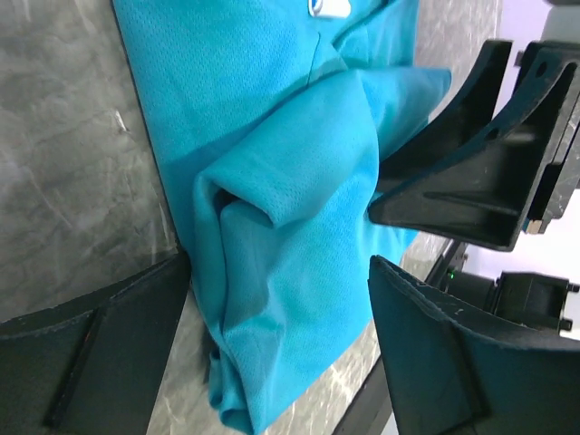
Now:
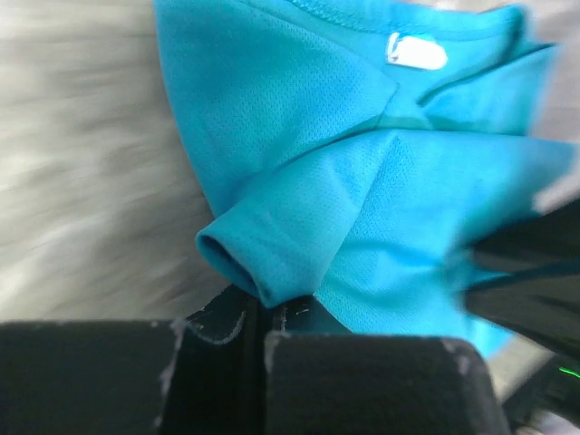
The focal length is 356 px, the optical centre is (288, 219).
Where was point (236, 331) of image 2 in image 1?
on the gripper
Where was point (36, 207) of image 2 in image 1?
out of view
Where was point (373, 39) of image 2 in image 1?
out of view
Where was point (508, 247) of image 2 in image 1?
[405, 166]
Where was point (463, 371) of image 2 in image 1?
on the gripper
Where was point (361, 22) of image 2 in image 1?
out of view
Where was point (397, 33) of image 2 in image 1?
out of view
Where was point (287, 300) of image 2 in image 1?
on the gripper
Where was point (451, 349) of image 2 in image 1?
on the gripper
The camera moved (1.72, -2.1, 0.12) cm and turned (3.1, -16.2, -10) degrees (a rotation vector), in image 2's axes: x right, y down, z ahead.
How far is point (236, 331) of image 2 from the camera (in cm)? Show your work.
Match in image 1: it moves with the camera, so can't triangulate
Depth ≈ 7.1 cm
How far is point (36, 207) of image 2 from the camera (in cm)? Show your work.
Match in image 1: out of view, so can't triangulate
Depth ≈ 10.6 cm
